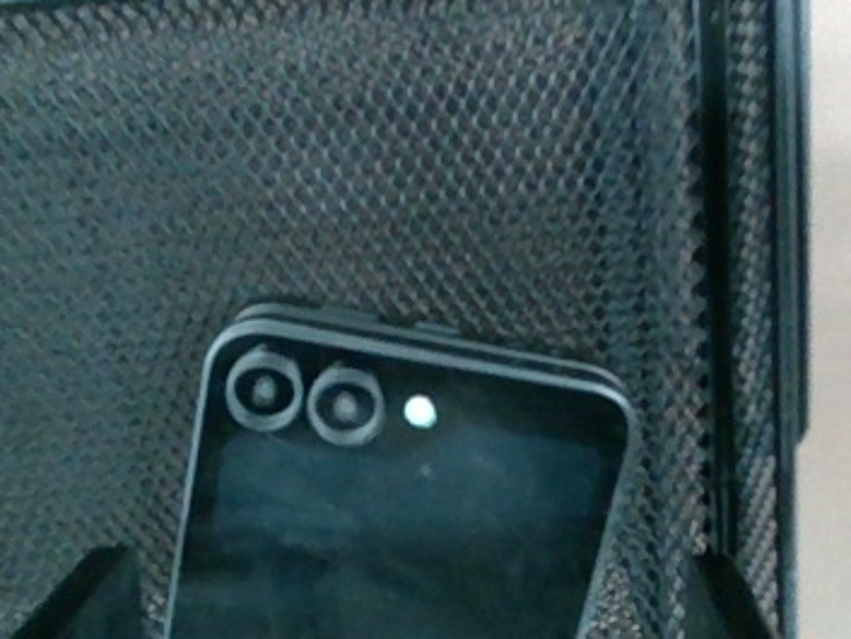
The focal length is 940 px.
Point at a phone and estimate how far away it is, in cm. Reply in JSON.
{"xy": [398, 517], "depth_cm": 15.7}
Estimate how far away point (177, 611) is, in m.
0.162
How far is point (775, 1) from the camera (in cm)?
13.4
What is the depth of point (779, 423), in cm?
15.5
